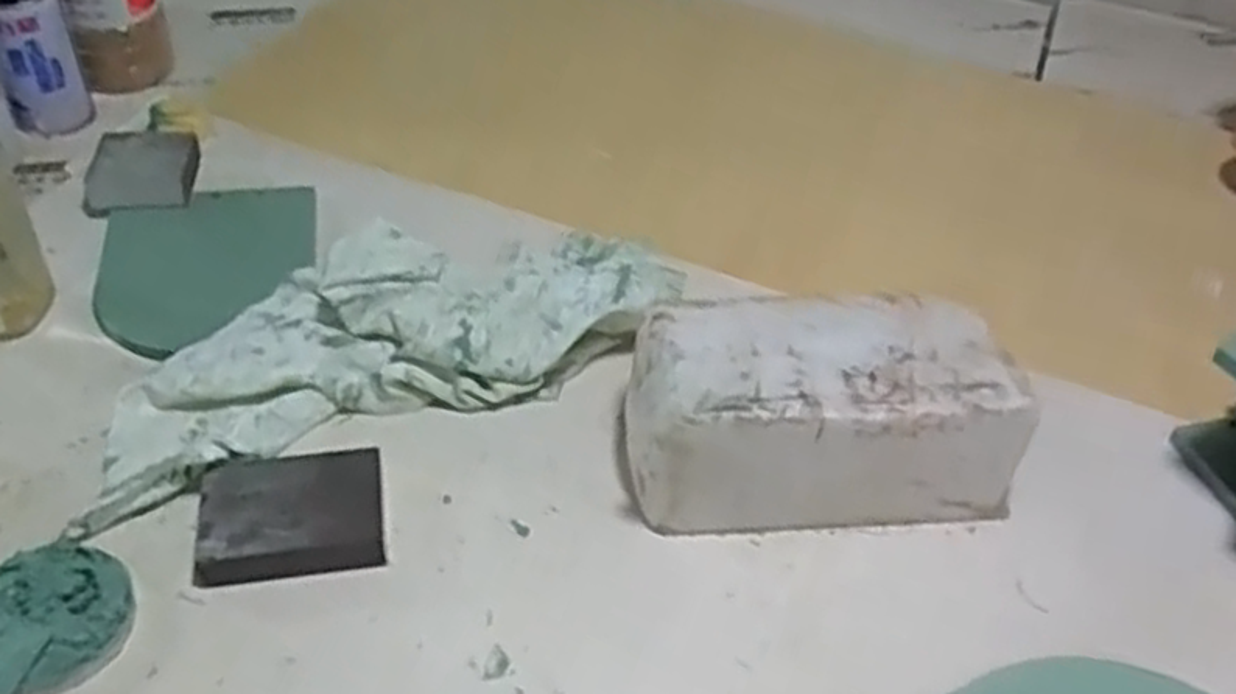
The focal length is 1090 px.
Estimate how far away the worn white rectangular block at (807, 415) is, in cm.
65.1
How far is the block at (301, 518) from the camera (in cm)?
61.3
